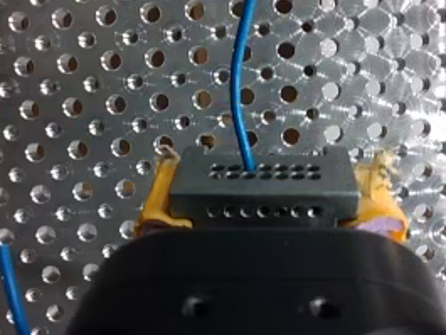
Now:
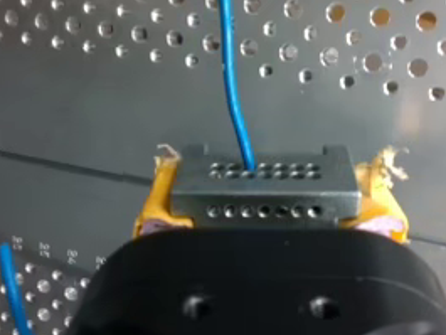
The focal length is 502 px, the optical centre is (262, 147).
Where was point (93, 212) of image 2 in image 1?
out of view
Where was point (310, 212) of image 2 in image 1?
moved
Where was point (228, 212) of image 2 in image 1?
moved
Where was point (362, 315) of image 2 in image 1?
on the gripper
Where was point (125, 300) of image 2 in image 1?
on the gripper
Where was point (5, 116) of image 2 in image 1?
out of view
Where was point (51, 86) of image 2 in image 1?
out of view
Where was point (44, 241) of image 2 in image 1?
out of view
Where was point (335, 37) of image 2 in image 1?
out of view
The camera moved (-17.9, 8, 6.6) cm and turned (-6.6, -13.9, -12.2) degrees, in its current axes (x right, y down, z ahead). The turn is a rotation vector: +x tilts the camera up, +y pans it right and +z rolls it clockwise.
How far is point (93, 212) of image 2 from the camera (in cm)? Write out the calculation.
Match in image 1: out of view, so can't triangulate
Estimated depth ~ 29.4 cm
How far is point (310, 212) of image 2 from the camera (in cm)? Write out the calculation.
Match in image 1: it moved, so can't triangulate
Estimated depth ~ 11.4 cm
